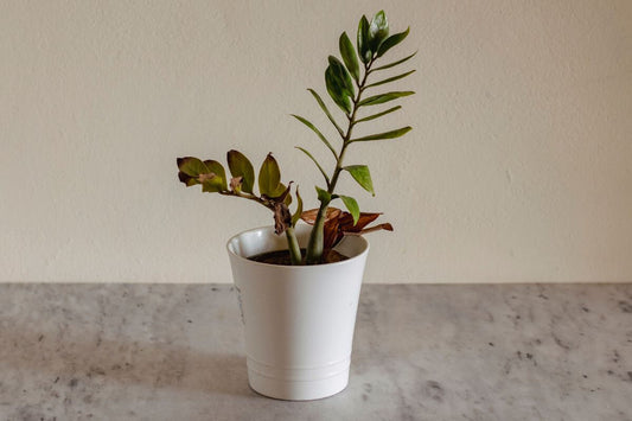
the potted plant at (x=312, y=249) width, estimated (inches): 7
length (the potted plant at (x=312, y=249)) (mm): 350
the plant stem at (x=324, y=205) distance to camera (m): 1.14
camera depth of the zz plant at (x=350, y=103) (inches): 48
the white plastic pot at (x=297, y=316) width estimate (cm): 10
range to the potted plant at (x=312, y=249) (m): 1.17
